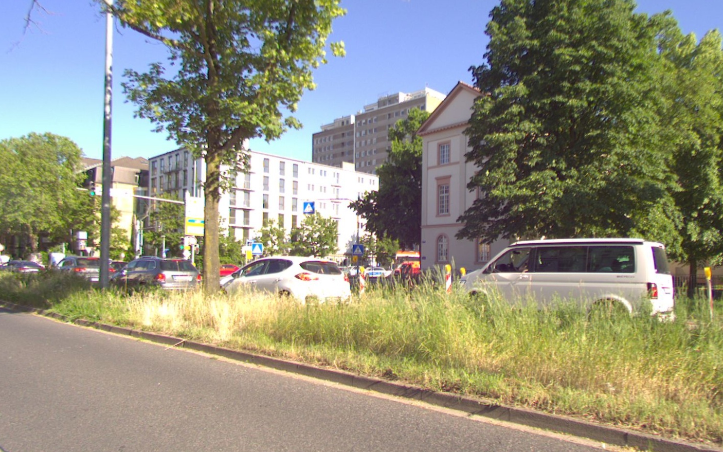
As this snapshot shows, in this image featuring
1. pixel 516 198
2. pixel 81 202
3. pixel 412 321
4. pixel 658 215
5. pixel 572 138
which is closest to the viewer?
pixel 412 321

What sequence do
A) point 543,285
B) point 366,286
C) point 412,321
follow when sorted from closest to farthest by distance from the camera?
point 412,321 < point 366,286 < point 543,285

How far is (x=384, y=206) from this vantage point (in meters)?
47.0

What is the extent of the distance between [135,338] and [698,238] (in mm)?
35657

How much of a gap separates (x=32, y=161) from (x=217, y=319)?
3342 inches

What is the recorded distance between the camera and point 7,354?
8.26 m

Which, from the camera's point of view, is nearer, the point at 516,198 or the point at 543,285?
the point at 543,285

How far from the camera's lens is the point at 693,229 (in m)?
33.5

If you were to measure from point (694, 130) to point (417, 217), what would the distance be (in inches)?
846

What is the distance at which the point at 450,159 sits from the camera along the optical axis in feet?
137

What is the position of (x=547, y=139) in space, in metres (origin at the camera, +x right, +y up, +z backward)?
(8.77, 3.94, -24.03)

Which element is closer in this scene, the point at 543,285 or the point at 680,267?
the point at 680,267

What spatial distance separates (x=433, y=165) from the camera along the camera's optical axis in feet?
142

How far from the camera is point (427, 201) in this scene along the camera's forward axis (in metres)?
43.4

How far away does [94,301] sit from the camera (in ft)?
41.4

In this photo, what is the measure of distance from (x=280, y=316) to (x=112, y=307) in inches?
233

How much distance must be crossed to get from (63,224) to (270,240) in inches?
1228

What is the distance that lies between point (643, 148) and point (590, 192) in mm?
6955

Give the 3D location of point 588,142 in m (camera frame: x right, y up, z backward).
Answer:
(10.57, 3.76, -23.80)

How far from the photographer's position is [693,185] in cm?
3396

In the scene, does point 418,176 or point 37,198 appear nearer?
point 418,176

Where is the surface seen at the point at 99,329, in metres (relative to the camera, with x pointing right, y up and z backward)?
(-5.57, -2.14, -11.02)

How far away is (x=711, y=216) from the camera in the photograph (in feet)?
110
